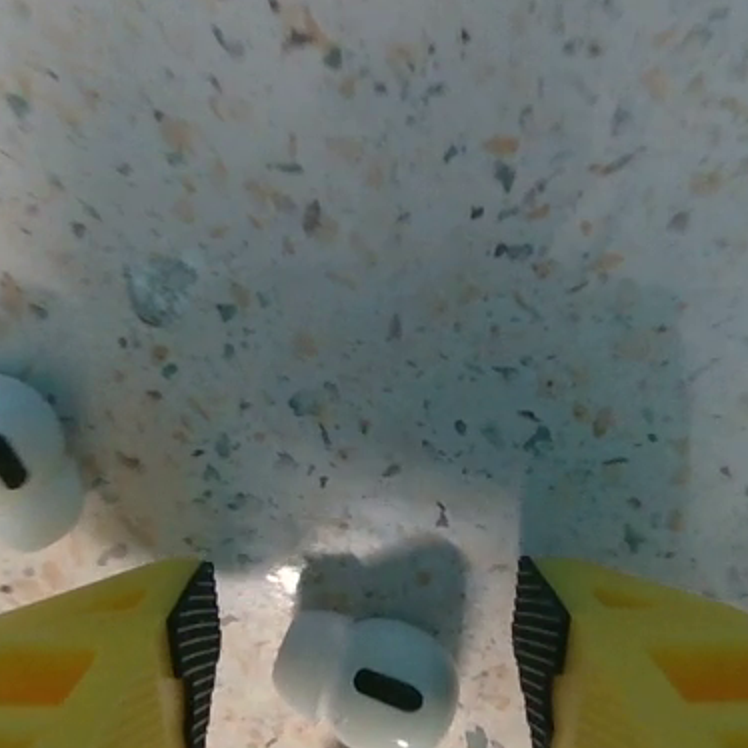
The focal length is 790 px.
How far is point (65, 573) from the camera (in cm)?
10.3
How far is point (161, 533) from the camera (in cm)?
10.0
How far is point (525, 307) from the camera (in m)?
0.087
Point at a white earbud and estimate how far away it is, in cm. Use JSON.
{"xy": [367, 683], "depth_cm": 9.0}
